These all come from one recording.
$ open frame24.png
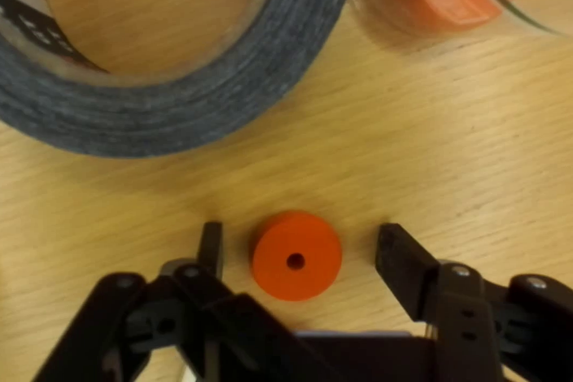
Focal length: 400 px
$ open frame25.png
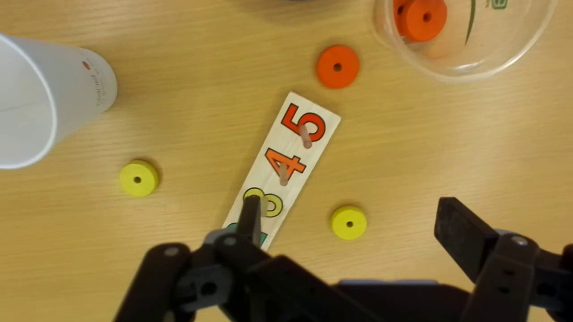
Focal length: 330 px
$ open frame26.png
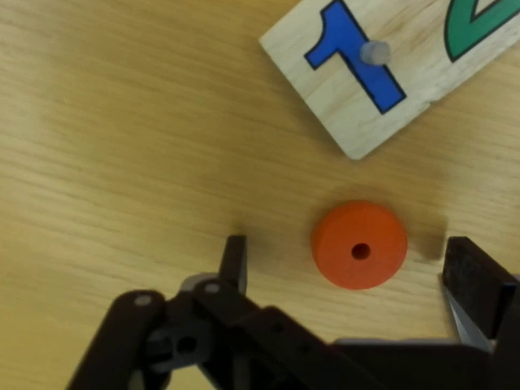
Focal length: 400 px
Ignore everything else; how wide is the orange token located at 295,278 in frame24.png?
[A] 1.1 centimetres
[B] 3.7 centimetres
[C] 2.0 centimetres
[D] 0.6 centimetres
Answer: B
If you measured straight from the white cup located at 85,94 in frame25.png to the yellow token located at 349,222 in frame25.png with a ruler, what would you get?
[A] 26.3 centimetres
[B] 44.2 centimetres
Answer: A
